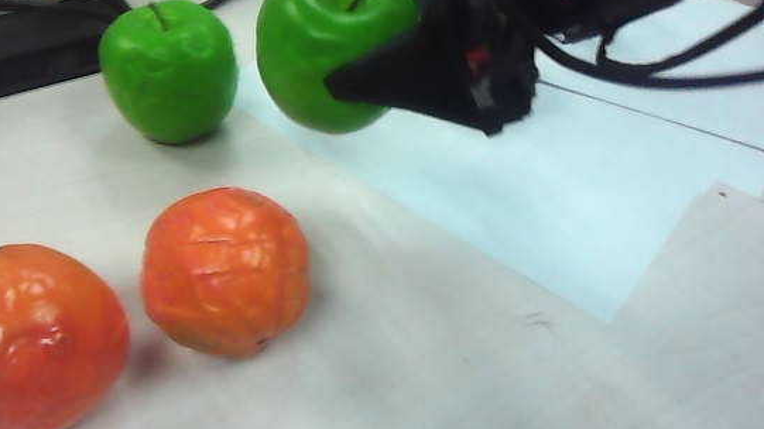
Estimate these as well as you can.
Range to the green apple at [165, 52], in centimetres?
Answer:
~35.2 centimetres
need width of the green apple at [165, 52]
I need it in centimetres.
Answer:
~7.4 centimetres
